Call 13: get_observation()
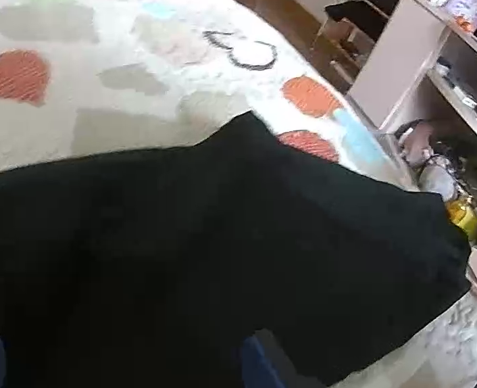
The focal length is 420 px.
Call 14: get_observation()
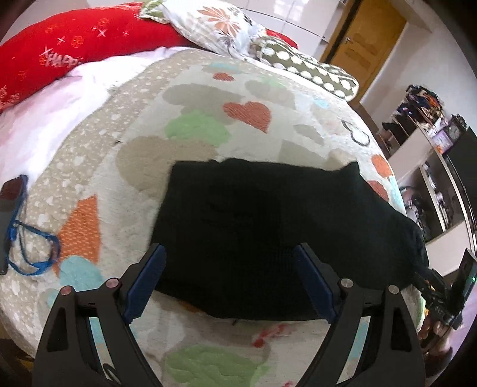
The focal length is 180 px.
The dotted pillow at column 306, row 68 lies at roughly 485 mm from the camera.
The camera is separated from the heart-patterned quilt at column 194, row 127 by 253 mm.
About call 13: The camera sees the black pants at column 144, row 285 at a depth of 216 mm.
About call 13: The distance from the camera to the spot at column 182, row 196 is 267 mm.
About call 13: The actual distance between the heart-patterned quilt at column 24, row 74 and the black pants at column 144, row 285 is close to 243 mm.
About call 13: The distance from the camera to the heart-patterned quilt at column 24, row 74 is 332 mm.
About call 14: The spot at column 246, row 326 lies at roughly 135 mm from the camera.
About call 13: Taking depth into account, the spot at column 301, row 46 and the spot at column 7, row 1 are 2216 mm apart.
